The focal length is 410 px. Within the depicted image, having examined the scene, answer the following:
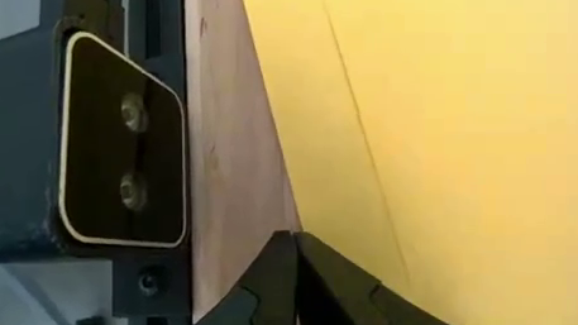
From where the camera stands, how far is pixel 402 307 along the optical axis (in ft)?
0.216

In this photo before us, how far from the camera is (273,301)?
6.6 cm

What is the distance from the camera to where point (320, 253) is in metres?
0.088

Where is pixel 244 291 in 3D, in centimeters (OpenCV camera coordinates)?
(-0.8, 2.2, 6.9)

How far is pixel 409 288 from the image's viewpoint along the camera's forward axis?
0.111 meters

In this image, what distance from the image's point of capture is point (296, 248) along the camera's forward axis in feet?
0.297

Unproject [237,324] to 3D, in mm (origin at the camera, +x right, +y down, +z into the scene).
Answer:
(-8, 23, 58)

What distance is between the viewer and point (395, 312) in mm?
64

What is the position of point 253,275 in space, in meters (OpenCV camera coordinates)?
(-0.007, 0.021, 0.076)

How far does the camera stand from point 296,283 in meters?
0.076

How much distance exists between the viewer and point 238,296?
0.066 meters

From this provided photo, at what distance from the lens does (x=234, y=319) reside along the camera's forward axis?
0.195 ft
